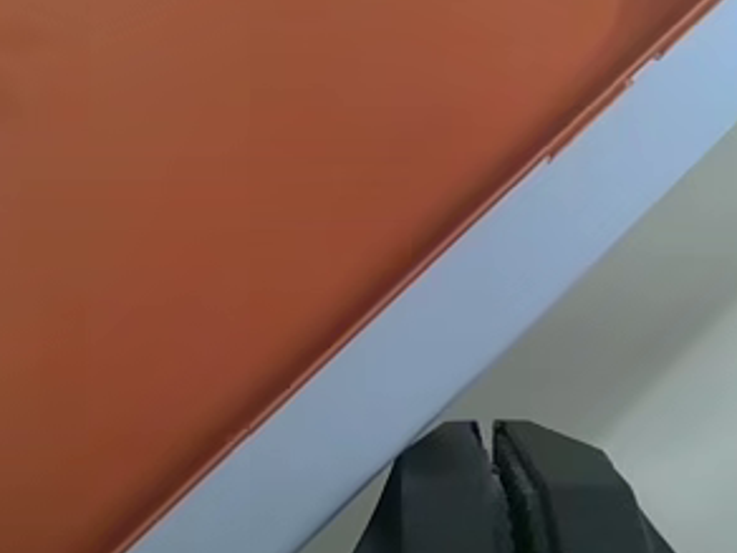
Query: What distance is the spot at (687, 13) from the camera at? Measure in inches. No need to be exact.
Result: Roughly 4 in
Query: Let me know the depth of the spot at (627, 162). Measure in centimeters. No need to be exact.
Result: Roughly 9 cm
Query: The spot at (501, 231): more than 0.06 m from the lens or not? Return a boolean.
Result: True
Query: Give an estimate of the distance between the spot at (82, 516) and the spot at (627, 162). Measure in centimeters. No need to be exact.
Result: Roughly 6 cm
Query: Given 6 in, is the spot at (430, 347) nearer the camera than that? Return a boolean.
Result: True
